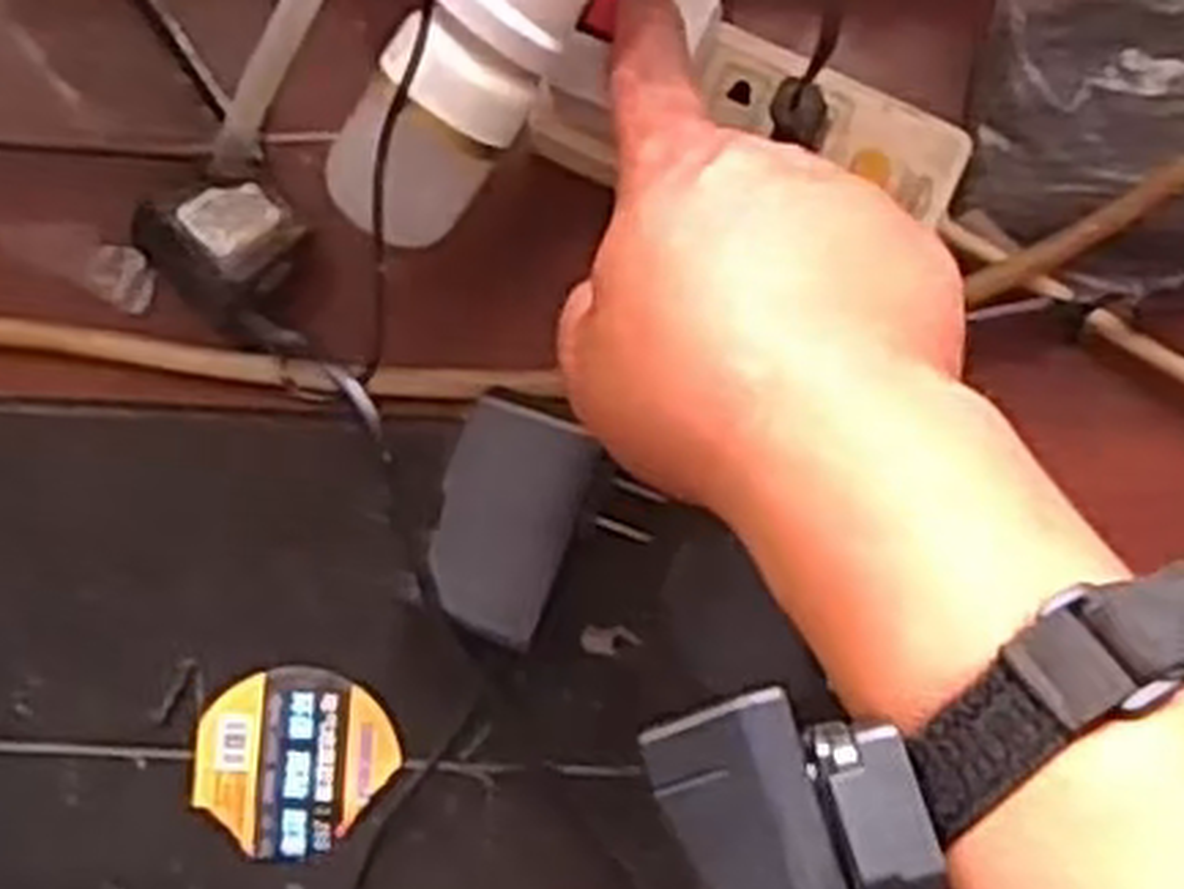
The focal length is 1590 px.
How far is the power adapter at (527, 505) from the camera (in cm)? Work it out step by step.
Endpoints: (556, 410), (468, 630)
Real size: about 7.0 cm
Size in the image = sqrt((556 - 468)^2 + (630 - 410)^2) = 237 px
Depth = focal length * real size / size in the image = 1590 * 7.0 / 237 = 47.0 cm
